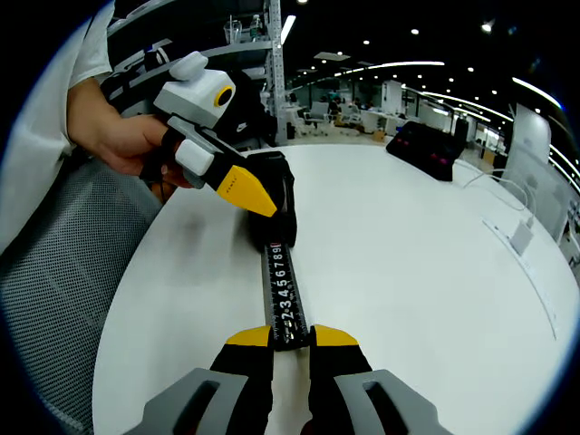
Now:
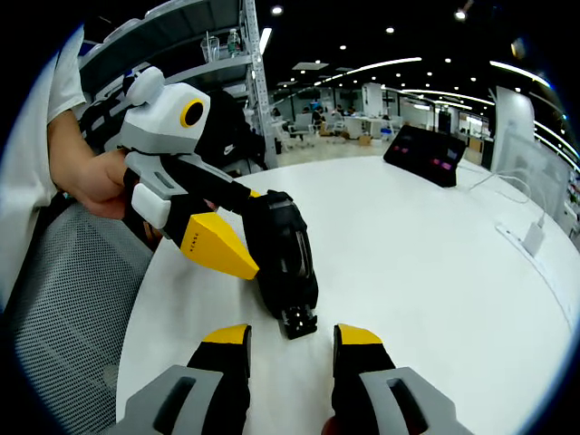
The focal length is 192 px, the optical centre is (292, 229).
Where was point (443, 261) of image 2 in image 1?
[424, 240]
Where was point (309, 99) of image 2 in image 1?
[328, 88]
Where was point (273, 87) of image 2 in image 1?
[292, 73]
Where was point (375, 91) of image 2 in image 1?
[395, 89]
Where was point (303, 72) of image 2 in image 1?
[324, 61]
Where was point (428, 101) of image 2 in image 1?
[447, 106]
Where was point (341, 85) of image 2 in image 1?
[361, 79]
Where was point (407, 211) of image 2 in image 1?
[398, 195]
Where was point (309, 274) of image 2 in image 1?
[291, 221]
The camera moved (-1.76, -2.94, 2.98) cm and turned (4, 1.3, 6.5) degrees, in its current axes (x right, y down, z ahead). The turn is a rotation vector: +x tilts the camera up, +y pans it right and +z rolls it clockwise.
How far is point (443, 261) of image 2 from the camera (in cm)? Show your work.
In image 1: (424, 240)
Lens distortion: too large to triangulate
Estimated depth ≈ 17.9 cm
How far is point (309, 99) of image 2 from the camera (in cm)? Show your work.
In image 1: (328, 88)
Lens distortion: too large to triangulate
Estimated depth ≈ 468.4 cm
